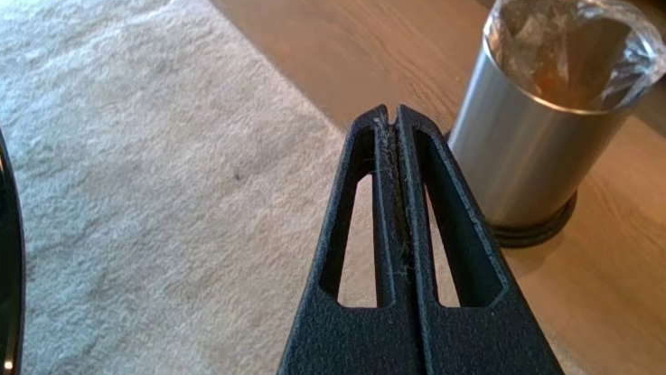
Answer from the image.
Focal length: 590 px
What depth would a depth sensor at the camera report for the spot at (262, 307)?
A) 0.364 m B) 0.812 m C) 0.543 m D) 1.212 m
B
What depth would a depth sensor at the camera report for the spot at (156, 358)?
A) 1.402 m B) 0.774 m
B
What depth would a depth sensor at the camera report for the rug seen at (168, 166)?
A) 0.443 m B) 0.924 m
B
